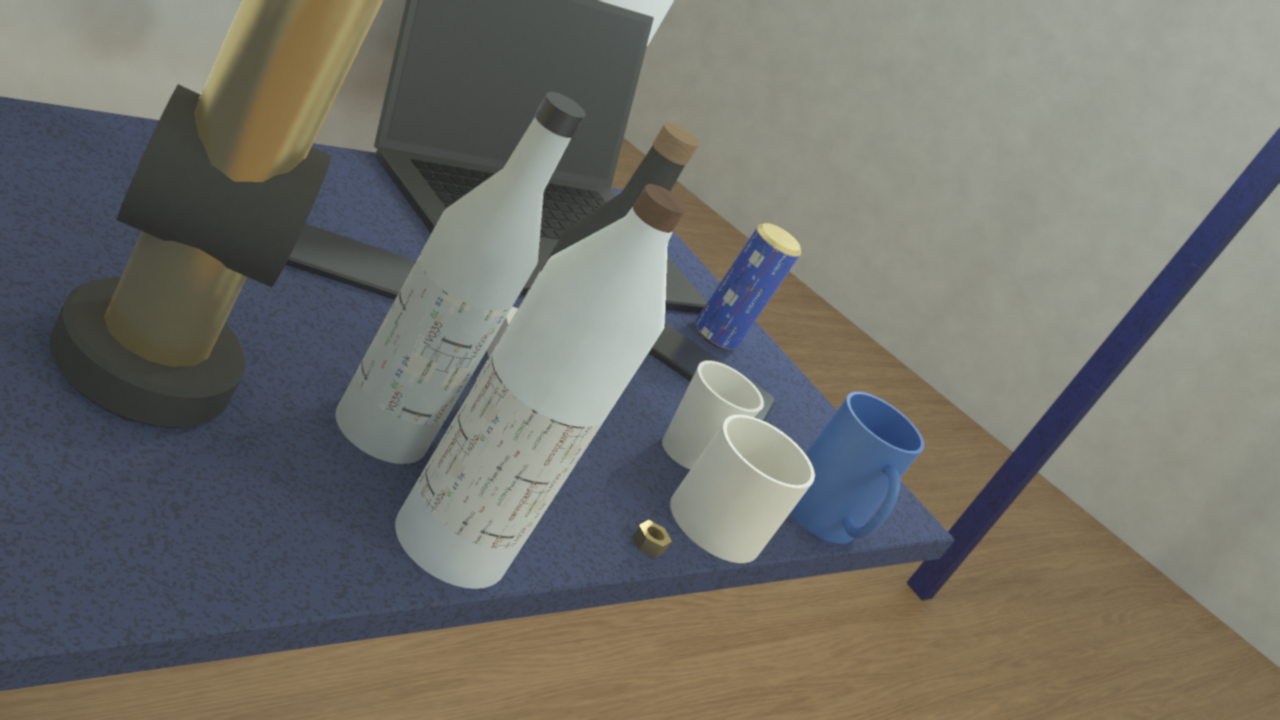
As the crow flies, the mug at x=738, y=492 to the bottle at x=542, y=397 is 0.30 m.
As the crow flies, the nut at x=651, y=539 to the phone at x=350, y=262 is 0.37 m.
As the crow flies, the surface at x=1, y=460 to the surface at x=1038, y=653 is 2.65 m.
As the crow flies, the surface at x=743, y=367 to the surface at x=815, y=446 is 0.22 m.
